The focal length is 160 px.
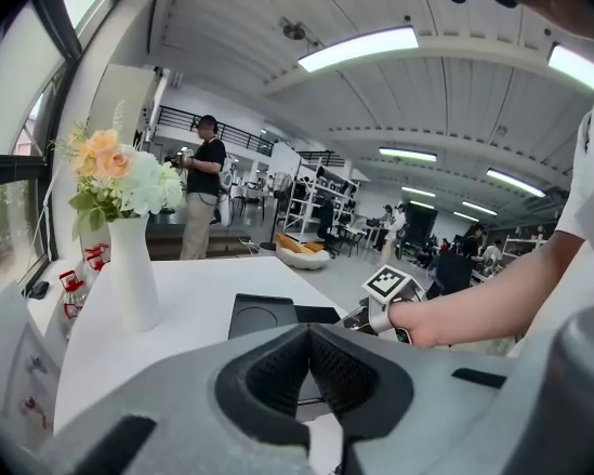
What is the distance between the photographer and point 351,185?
14.408 ft

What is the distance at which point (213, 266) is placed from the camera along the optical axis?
1.939 feet

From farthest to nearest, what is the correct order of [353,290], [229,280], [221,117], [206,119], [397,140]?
[221,117]
[397,140]
[353,290]
[206,119]
[229,280]

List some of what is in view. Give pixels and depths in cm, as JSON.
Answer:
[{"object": "container", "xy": [263, 317], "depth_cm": 31.1}]

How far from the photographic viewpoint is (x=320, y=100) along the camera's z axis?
2491mm

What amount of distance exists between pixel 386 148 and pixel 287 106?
2.21 meters

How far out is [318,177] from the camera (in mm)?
3354

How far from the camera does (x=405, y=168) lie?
4.04m

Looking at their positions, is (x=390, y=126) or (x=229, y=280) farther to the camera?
(x=390, y=126)

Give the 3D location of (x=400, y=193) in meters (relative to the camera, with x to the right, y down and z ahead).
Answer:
(3.485, -1.539, 4.846)

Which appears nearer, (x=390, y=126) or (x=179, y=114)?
(x=390, y=126)

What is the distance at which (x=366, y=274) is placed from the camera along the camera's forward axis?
9.886 ft

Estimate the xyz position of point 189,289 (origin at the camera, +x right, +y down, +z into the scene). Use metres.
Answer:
(-0.321, 0.151, 0.429)

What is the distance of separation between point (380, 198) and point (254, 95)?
4.67 meters

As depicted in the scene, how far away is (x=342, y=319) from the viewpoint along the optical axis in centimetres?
26.3

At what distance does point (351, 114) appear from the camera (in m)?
2.69

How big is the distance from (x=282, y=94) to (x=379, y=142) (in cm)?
234.5

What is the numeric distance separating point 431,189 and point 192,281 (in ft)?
21.47
